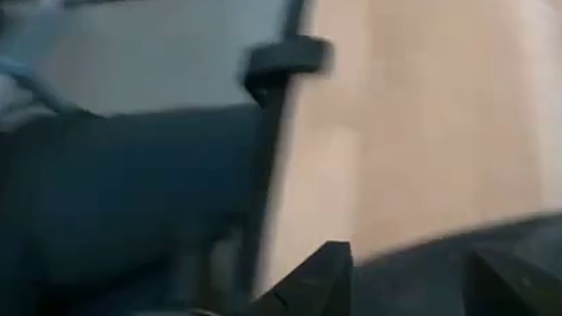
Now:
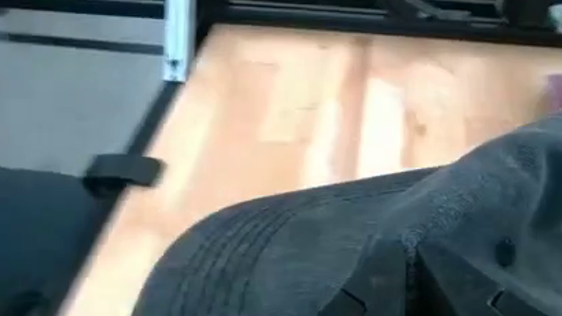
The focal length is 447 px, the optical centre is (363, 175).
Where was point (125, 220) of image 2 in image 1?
[305, 121]
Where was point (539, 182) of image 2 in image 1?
out of view
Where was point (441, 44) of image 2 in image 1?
out of view
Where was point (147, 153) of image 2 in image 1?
[305, 31]
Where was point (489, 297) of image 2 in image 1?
on the gripper
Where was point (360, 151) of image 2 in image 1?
out of view
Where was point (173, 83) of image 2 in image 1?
out of view
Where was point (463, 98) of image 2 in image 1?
out of view
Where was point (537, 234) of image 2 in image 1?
out of view
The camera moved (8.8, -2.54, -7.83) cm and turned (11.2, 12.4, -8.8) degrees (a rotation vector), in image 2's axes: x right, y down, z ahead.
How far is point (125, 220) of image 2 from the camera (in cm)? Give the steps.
Match in image 1: (305, 121)
Lens distortion: small
Without the rotation = (305, 121) rotated by (-11.2, -12.4, 8.8) degrees = (206, 192)
Parallax in x = 206 − 125 = 81 px
Pixels from centre = 206 − 363 = -157 px
Depth = (focal length × move right − pixels from centre × move ahead) / parallax = (447 × 8.8 − (-157) × (-7.83)) / 81 = (3933.6 − 1229.31) / 81 = 2704.29 / 81 = 33.4 cm
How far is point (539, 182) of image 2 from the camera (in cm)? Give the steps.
Match in image 1: out of view, so can't triangulate
Depth ≈ 13.6 cm
